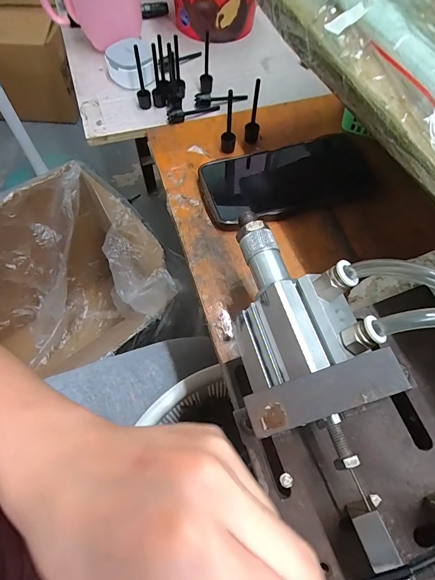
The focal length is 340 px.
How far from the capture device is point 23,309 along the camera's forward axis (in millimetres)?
931

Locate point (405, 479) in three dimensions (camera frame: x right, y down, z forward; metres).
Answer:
(0.105, 0.105, 0.189)

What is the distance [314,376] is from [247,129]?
0.930 feet

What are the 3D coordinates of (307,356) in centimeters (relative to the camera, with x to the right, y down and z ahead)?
(4.3, 3.2, 16.3)

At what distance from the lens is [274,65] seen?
43.2 cm

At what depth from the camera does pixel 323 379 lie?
0.504 ft

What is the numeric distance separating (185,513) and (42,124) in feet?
5.22

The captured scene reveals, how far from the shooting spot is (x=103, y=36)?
1.489ft

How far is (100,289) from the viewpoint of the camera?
955 millimetres

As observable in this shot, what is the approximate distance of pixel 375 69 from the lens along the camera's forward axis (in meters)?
0.20

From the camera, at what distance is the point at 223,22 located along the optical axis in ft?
1.40

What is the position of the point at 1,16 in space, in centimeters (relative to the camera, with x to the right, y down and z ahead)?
(-74.2, -94.3, 117.0)

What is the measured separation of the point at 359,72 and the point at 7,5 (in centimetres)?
143.0

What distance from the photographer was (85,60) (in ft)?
1.37

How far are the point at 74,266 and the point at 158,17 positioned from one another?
62.6cm

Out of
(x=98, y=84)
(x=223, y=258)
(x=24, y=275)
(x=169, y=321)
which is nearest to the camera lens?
(x=223, y=258)

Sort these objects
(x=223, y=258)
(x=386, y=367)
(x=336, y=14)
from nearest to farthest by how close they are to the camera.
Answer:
(x=386, y=367)
(x=336, y=14)
(x=223, y=258)

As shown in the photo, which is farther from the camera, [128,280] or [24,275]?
[24,275]

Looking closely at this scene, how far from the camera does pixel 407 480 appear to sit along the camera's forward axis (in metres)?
0.19

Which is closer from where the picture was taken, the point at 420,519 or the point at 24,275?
the point at 420,519

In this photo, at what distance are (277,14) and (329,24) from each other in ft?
0.18

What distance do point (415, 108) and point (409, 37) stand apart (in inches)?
1.91

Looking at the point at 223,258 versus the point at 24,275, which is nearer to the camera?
the point at 223,258
